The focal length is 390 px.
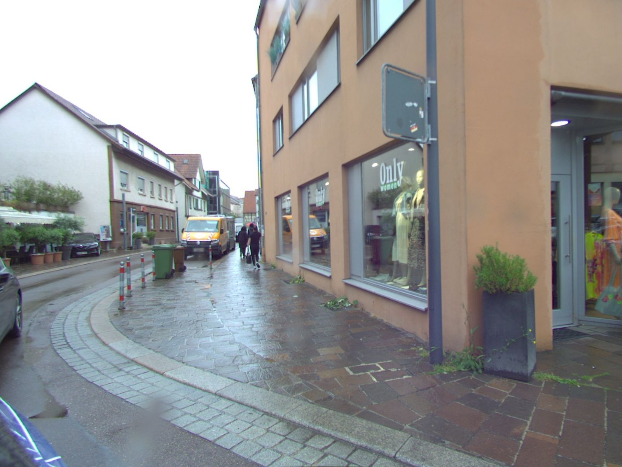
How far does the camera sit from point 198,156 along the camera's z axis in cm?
5316

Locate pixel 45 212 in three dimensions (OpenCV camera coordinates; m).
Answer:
(-15.93, -1.25, 24.07)

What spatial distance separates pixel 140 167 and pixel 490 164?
110 feet

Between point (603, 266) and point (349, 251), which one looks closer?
point (603, 266)

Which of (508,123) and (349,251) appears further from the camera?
(349,251)

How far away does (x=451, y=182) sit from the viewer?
4198 millimetres

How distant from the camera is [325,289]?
29.1 feet

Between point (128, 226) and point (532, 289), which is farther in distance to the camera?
point (128, 226)

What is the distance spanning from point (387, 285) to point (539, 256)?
8.14 ft

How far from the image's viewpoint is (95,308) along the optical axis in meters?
7.78

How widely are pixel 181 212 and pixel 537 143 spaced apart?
46.6m

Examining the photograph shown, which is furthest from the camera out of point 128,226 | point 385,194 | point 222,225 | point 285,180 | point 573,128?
point 128,226

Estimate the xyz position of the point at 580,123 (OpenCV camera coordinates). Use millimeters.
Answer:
(3683, -1465, 5135)

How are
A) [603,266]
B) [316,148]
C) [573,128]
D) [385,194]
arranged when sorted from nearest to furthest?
[573,128], [603,266], [385,194], [316,148]

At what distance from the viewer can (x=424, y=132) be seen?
412 centimetres

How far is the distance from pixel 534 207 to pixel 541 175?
36 centimetres

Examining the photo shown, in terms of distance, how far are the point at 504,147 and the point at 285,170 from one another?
366 inches

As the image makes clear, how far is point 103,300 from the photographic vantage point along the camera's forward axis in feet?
29.2

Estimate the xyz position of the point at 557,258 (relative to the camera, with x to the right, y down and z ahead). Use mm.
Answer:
(2753, 273, 4212)

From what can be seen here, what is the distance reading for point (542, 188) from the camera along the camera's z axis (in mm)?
4160

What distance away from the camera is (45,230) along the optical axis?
1929 centimetres

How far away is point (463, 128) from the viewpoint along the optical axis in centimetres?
397

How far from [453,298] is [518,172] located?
8.23 meters
